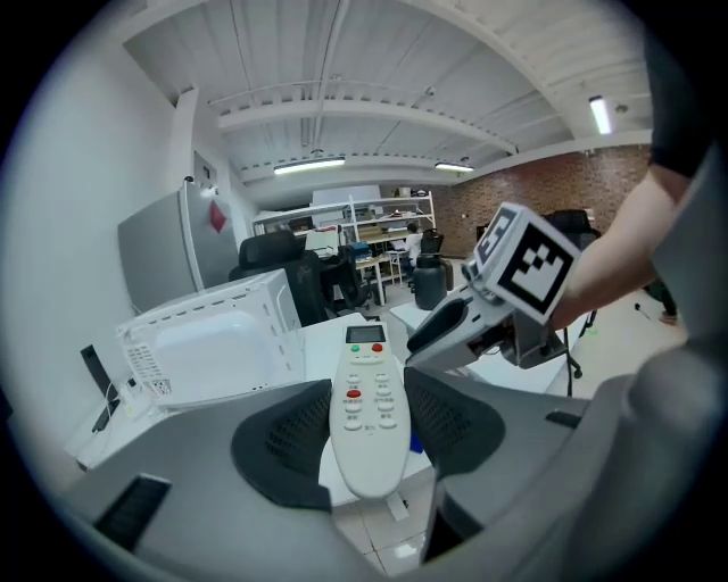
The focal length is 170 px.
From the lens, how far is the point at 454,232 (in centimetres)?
481.9

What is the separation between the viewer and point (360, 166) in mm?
3338

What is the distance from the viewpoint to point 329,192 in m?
3.812

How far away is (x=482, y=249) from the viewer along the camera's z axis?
0.468 ft

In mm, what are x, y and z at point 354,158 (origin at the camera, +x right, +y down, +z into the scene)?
(-254, -2717, 3078)

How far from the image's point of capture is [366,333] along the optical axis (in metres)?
0.126

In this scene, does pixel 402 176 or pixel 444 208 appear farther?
pixel 444 208

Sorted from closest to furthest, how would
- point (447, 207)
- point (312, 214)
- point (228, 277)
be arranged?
point (228, 277), point (312, 214), point (447, 207)

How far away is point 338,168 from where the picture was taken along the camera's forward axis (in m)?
3.273

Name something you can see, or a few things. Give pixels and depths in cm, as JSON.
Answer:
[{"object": "white remote control", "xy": [366, 415], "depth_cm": 7.2}]

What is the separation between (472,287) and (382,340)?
0.442 ft

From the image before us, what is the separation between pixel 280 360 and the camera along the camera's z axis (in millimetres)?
323

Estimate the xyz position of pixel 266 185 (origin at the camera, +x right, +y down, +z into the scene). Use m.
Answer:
(-2.076, -2.139, 2.964)

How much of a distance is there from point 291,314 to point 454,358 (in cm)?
43.6

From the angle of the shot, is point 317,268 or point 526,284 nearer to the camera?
point 526,284

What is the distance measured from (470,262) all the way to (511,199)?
5283mm

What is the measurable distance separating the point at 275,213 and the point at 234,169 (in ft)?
3.735

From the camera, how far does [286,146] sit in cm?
218.3
